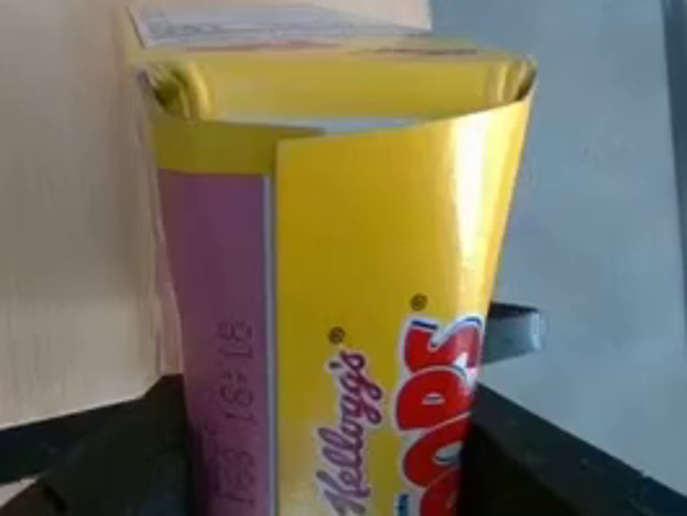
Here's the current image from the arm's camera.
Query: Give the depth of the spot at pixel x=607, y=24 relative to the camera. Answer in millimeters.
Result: The depth is 1667 mm.
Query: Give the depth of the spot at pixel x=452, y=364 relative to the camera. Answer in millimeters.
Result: The depth is 86 mm.
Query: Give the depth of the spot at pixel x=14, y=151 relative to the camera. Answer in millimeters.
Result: The depth is 192 mm.
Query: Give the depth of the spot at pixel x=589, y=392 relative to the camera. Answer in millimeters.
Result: The depth is 1677 mm.
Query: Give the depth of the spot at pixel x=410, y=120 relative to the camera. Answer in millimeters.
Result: The depth is 80 mm.
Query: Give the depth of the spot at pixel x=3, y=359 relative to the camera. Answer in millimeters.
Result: The depth is 193 mm.
